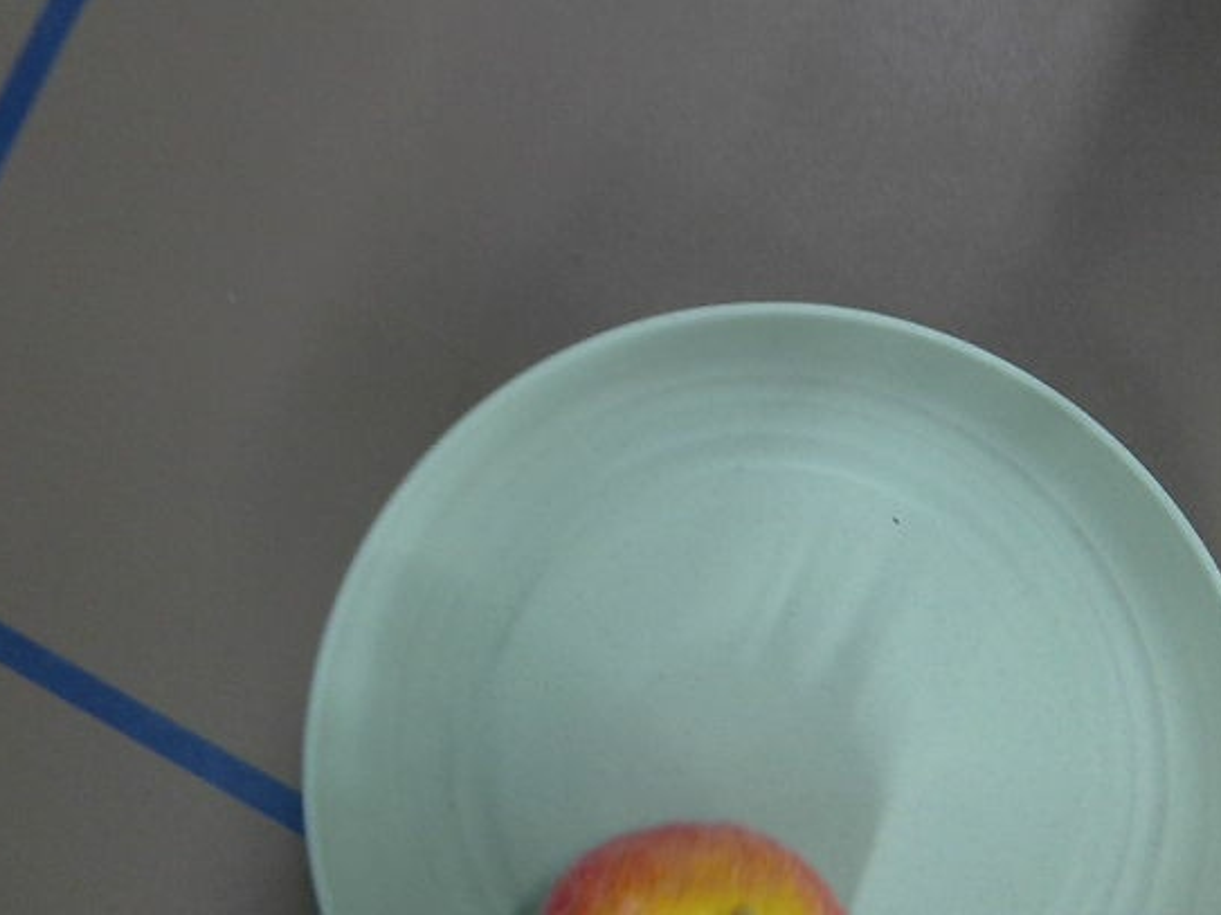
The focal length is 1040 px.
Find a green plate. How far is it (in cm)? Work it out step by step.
Position in the image: (794, 572)
Edges: (791, 304), (791, 844)
Size in the image = 844 - 304 = 540 px
Actual size ≈ 13.8 cm
Distance from the camera = focal length × actual size / size in the image = 1040 × 13.8 / 540 = 26.6 cm
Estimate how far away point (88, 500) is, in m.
0.282
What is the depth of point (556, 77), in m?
0.276
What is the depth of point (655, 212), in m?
0.274
